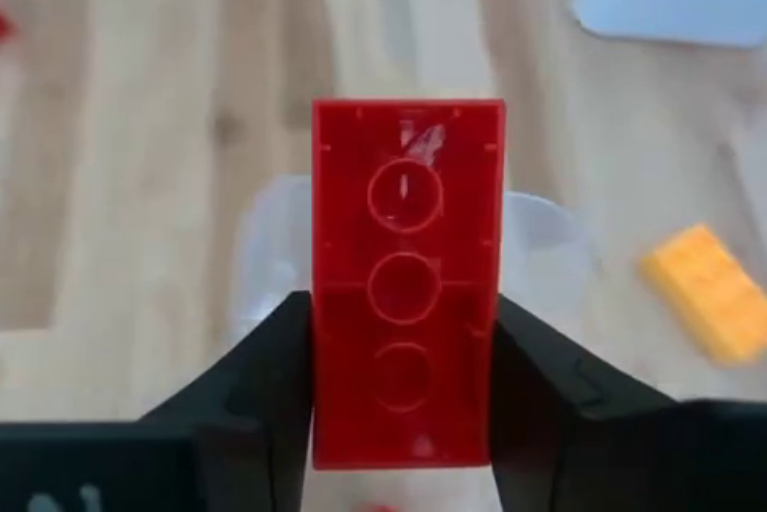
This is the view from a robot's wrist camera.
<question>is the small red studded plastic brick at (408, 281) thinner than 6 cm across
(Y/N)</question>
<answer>Y</answer>
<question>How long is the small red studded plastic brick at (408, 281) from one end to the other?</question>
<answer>around 6.6 cm</answer>
